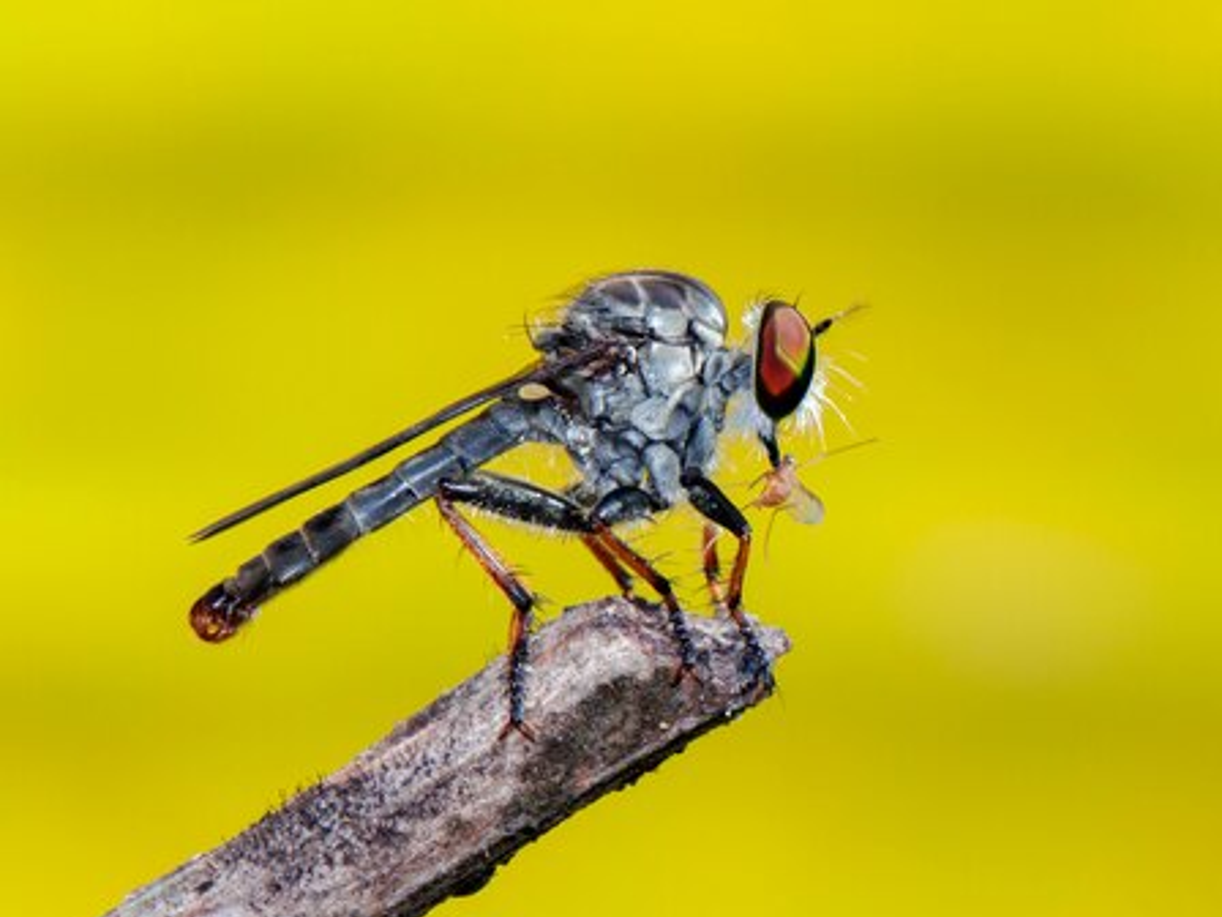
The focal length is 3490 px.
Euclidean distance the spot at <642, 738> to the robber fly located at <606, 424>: 0.9 in
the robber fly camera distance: 3.0 in
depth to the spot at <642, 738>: 2.2 in
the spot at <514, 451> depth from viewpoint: 3.1 in
